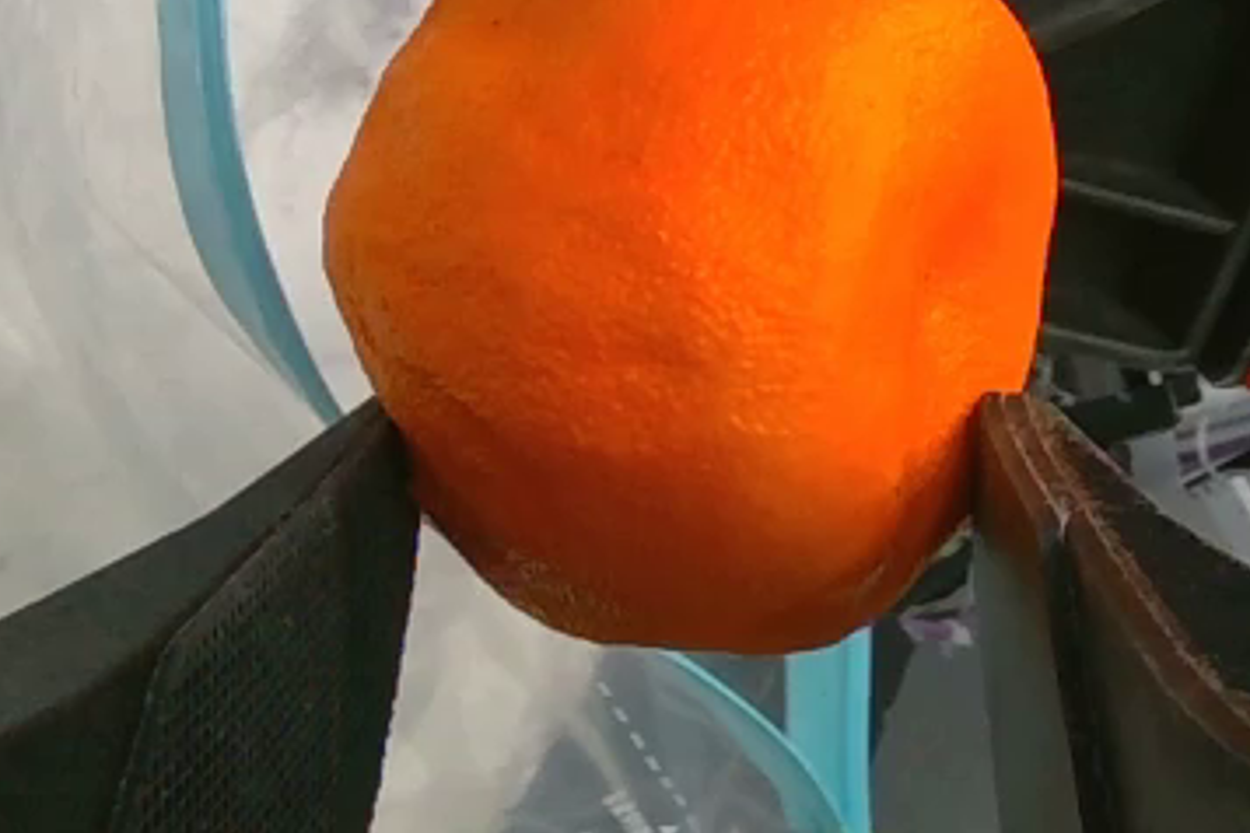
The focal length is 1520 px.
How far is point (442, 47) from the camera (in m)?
0.12
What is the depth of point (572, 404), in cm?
11.7
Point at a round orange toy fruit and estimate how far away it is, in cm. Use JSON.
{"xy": [688, 211], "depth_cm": 11.4}
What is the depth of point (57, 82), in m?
0.40
